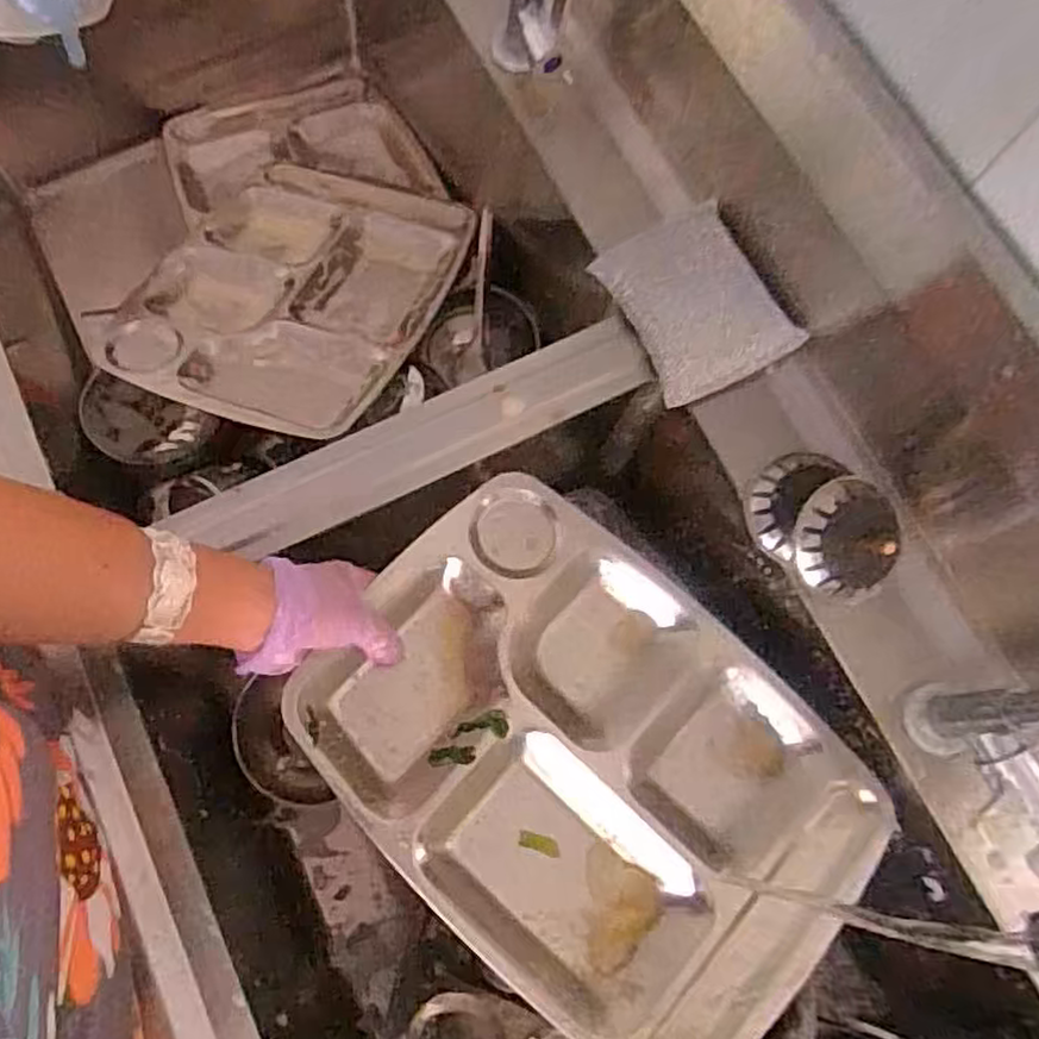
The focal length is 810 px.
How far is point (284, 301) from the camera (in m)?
0.717
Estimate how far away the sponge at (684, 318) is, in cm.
54.5
